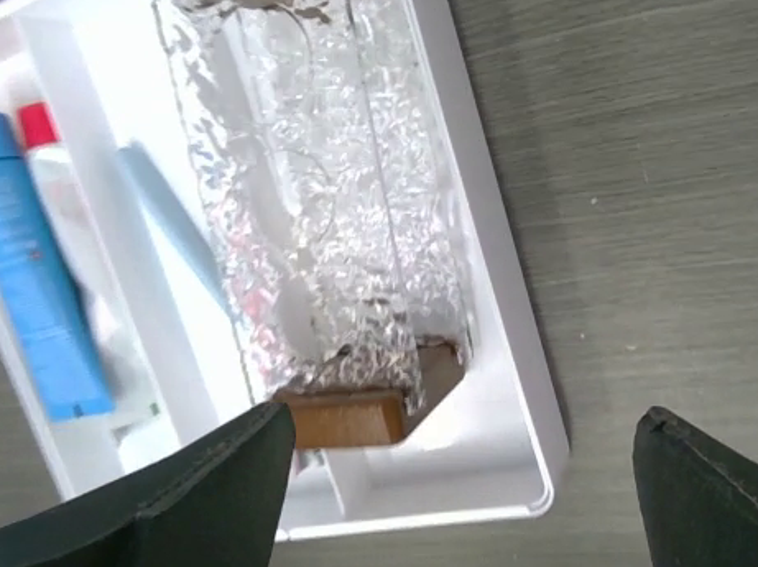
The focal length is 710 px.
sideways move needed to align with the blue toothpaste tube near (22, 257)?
The TCP must translate sideways to align with the blue toothpaste tube near (22, 257), by 0.205 m left.
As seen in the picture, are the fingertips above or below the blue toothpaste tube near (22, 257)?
In the picture, the fingertips are below the blue toothpaste tube near (22, 257).
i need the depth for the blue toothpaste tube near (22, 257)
Seen from the camera, the blue toothpaste tube near (22, 257) lies at a depth of 0.327 m.
